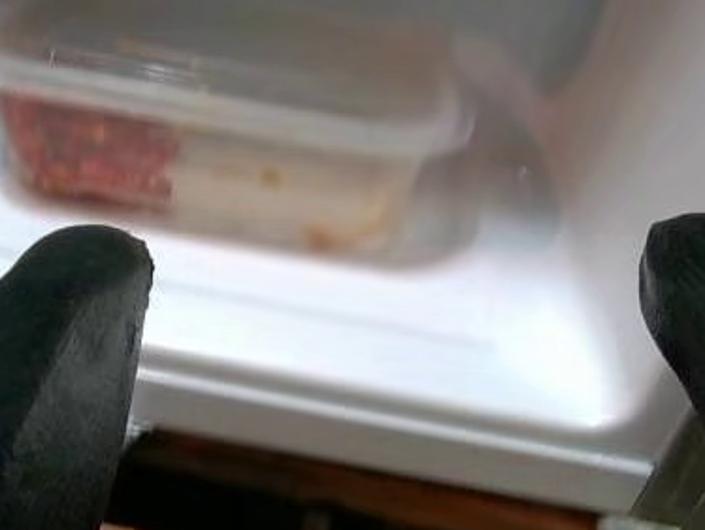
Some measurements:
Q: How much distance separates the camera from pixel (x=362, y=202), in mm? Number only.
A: 270
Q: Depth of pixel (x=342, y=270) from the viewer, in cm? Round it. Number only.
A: 28
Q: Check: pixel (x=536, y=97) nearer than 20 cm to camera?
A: no
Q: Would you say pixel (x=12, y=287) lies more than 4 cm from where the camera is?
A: yes
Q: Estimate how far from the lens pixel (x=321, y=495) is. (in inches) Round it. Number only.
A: 10
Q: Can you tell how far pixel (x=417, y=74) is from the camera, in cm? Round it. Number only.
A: 29
